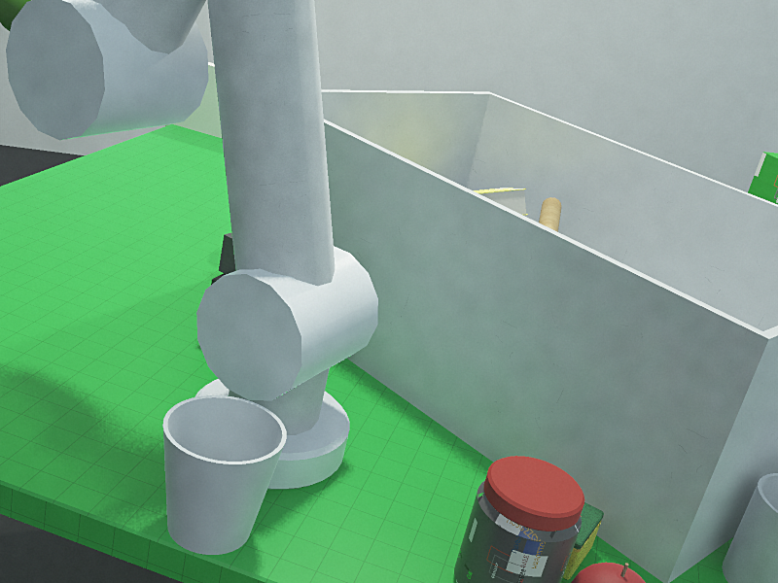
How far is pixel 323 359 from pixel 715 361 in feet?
0.946

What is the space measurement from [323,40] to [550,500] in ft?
11.893

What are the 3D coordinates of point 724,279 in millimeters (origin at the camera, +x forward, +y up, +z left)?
(1080, 14, -385)

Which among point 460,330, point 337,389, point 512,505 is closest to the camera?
point 512,505

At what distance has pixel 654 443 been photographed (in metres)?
0.726

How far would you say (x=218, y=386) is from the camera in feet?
2.617

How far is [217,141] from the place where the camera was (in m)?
1.576

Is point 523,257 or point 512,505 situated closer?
point 512,505

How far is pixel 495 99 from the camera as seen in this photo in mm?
1274

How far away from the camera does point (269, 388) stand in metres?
0.704

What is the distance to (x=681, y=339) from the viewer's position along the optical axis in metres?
0.697

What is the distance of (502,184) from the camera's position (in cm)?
128.6

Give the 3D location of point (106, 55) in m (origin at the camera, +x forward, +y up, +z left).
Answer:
(0.644, 0.162, 0.194)

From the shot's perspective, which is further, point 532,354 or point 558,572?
point 532,354

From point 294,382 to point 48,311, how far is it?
0.358 m

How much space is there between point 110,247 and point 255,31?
513mm

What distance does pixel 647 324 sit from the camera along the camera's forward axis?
716 millimetres
